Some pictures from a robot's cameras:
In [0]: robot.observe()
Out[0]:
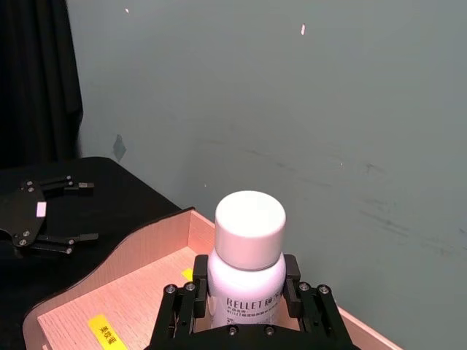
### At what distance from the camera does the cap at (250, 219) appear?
approximately 13.0 centimeters

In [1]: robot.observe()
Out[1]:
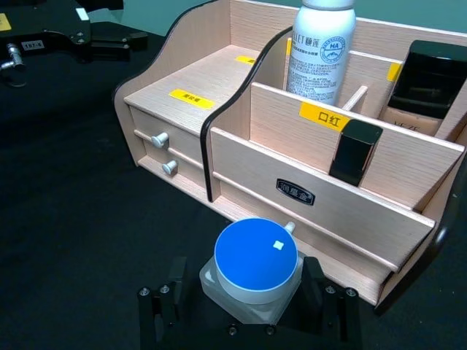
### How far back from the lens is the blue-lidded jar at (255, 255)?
approximately 18.3 centimeters

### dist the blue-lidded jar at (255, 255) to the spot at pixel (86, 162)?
approximately 24.8 centimeters

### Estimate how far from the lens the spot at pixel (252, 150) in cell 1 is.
approximately 20.7 centimeters

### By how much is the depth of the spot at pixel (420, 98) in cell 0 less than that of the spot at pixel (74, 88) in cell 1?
17.9 centimeters

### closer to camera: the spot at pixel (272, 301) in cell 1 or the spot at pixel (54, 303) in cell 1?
the spot at pixel (272, 301) in cell 1

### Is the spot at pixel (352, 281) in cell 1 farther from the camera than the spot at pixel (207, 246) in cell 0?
no

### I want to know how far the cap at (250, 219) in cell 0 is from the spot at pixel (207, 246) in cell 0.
approximately 22.6 centimeters

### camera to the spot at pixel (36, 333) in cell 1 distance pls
approximately 20.3 centimeters

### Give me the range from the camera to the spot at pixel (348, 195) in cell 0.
approximately 36.9 centimeters

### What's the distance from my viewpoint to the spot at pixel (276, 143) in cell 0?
approximately 42.8 centimeters

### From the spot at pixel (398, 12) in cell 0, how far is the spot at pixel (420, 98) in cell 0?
approximately 9.1 centimeters

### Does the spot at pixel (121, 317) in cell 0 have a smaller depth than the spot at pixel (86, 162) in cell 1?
yes

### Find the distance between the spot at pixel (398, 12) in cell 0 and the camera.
approximately 29.1 centimeters

